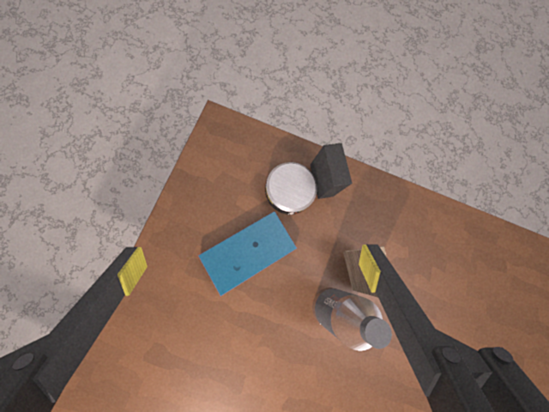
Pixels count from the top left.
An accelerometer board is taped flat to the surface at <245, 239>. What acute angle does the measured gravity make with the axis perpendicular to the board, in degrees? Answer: 0
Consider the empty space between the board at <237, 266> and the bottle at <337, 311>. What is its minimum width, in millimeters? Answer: 80
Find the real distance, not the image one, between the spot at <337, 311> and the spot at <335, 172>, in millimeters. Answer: 192
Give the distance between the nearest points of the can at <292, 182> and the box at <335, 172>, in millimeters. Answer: 6
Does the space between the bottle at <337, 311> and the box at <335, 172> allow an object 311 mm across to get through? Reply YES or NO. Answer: NO
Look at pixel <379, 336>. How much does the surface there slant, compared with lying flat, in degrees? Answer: 0
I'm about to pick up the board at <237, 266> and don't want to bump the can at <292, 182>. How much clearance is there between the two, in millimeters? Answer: 6
